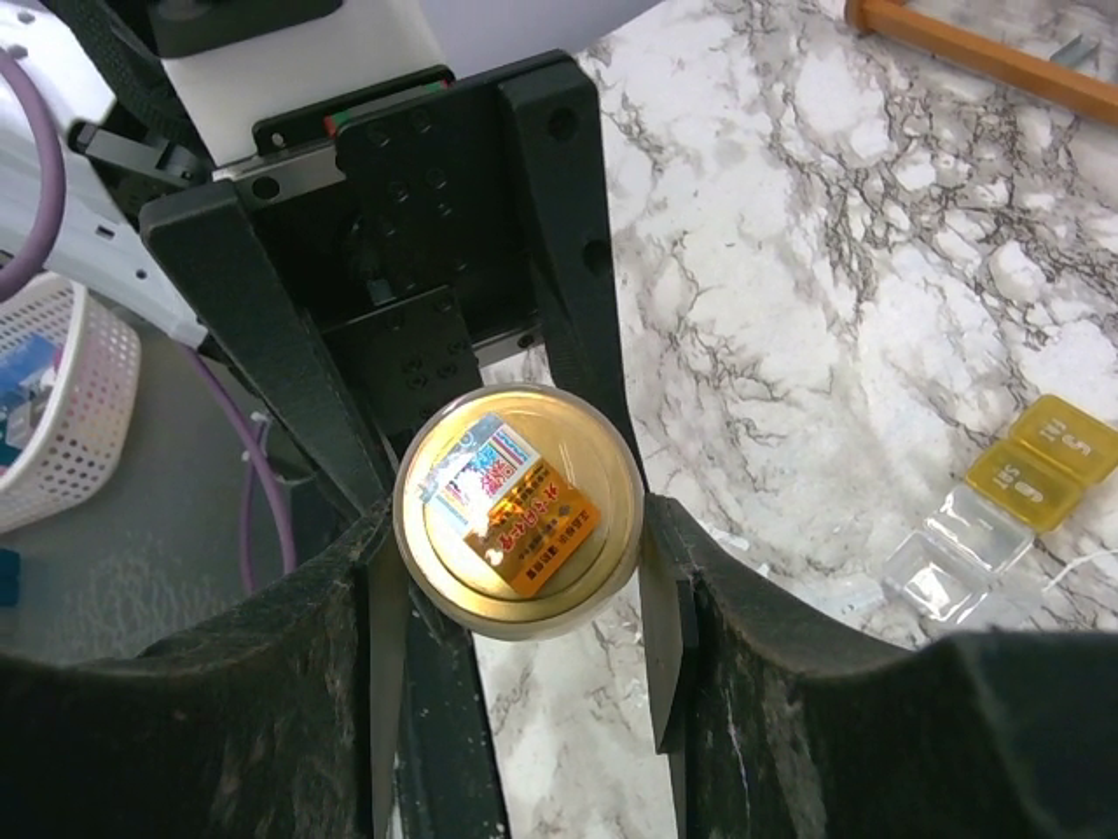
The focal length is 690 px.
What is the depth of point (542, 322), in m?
0.194
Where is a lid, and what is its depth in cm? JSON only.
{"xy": [517, 511], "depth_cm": 10.7}
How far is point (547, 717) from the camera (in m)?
0.379
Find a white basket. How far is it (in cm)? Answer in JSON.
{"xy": [72, 455], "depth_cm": 58.6}
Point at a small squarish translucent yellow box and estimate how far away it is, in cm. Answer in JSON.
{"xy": [1054, 429], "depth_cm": 31.0}
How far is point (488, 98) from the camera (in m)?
0.157
